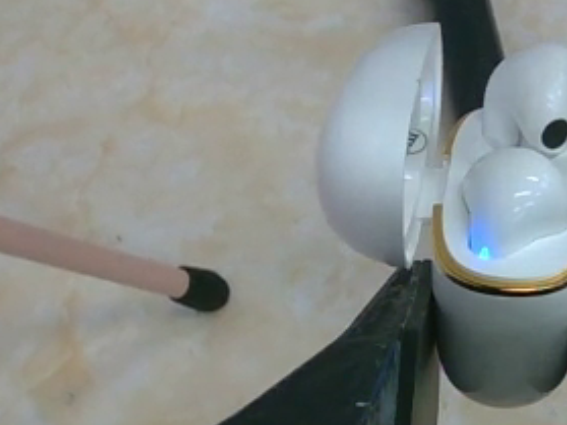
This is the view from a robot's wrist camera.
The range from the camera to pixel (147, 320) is 45.3cm.
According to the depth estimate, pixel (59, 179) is 52.1cm from the camera.
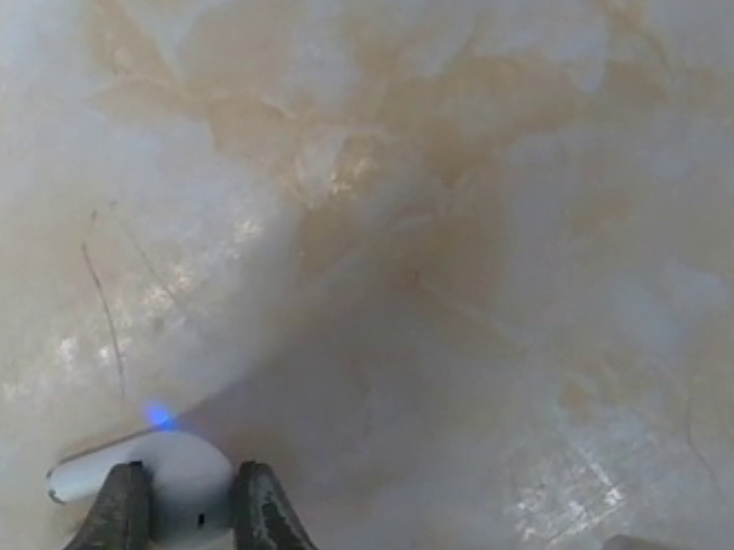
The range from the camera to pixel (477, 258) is 14.2cm.
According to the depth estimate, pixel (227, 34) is 13.9cm from the camera.
